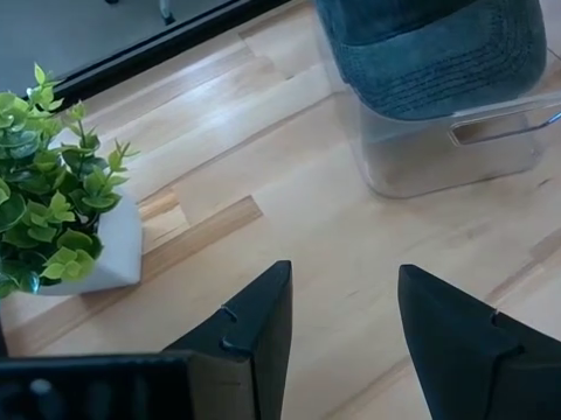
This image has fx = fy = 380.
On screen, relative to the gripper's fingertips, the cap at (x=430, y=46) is higher.
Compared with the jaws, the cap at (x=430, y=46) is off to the right.
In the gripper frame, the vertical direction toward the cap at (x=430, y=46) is up.
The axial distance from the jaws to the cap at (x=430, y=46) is 16.5 cm.
